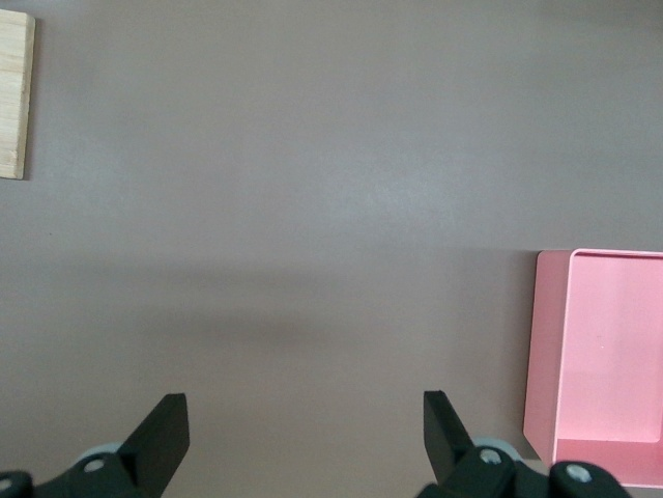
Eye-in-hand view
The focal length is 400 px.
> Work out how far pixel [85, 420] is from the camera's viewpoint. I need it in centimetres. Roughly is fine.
63 cm
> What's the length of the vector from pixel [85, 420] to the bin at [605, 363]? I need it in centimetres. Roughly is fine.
83 cm
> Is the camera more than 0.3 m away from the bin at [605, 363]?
Yes
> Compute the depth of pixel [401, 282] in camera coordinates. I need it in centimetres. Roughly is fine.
62 cm
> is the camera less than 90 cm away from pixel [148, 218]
Yes
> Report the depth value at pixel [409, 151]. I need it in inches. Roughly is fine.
24 in
